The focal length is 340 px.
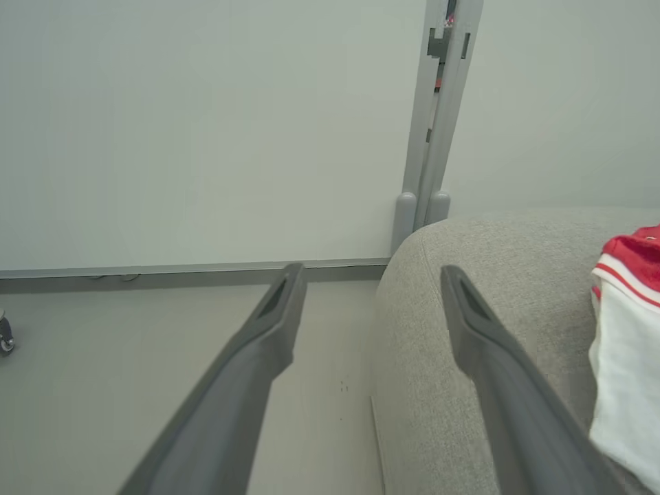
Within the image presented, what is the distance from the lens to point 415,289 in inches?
12.57

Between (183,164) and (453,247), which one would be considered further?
(183,164)

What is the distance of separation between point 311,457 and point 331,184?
1.428ft

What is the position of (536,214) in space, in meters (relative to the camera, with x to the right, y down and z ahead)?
(0.229, -0.036, 0.353)

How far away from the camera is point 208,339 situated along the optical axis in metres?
0.652

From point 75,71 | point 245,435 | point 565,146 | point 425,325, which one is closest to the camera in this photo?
point 245,435

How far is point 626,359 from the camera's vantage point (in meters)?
0.150

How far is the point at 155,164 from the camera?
0.576 metres

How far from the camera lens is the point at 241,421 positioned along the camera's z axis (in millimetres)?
67

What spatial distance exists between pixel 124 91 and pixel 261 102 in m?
0.195

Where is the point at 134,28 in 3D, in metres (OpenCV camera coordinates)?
(-0.260, -0.292, 0.460)

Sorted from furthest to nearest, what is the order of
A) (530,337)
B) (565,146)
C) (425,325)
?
(565,146) > (425,325) > (530,337)

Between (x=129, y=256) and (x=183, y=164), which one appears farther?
(x=129, y=256)

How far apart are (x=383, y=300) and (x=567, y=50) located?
0.495m

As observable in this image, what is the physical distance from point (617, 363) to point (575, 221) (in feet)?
0.755

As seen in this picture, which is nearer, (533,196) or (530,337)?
(530,337)

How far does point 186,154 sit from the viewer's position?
0.568m

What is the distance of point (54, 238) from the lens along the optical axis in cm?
64.9

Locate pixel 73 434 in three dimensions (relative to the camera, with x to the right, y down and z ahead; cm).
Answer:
(-38.1, 27.8, 51.9)

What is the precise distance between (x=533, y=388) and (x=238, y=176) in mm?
586

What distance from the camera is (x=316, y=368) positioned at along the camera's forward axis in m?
0.597

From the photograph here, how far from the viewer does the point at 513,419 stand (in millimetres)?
60

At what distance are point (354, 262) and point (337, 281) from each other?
0.077 metres
